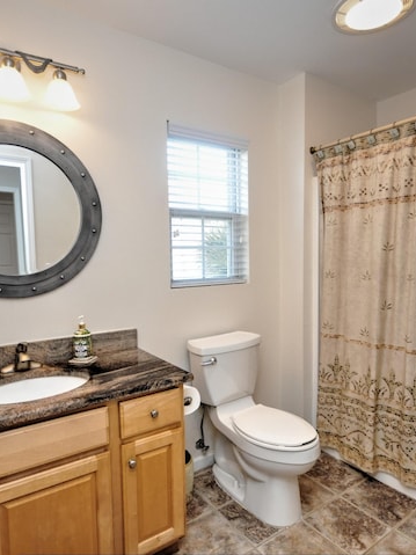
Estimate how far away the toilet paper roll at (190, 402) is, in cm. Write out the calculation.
Opposite edges: (187, 384), (188, 415)
True size: about 14.9 cm
Size in the image = sqrt((188 - 187)^2 + (415 - 384)^2) = 31 px
Focal length: about 330 px
Distance from the camera = focal length * true size / size in the image = 330 * 14.9 / 31 = 158.6 cm
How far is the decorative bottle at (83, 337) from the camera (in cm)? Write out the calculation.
Opposite edges: (81, 315), (82, 358)
True size: about 19.8 cm
Size in the image = sqrt((82 - 81)^2 + (358 - 315)^2) = 43 px
Distance from the camera = focal length * true size / size in the image = 330 * 19.8 / 43 = 152.0 cm
